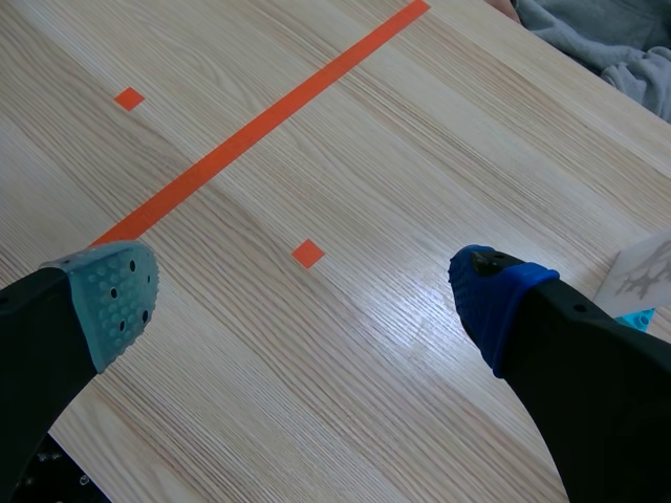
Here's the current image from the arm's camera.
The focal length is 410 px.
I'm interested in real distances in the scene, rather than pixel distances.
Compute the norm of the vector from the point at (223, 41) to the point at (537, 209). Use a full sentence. The estimated distance from the point at (537, 209) to the point at (223, 41) is 13.7 inches.
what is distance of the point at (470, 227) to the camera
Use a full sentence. The camera sees the point at (470, 227) at a depth of 14.3 inches.
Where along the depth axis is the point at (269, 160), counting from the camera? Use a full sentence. The camera's distance to the point at (269, 160) comes out to 14.2 inches.
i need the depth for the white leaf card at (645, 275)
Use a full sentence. The white leaf card at (645, 275) is at a depth of 12.3 inches.
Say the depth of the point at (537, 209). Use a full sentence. In camera coordinates, the point at (537, 209) has a depth of 15.0 inches.
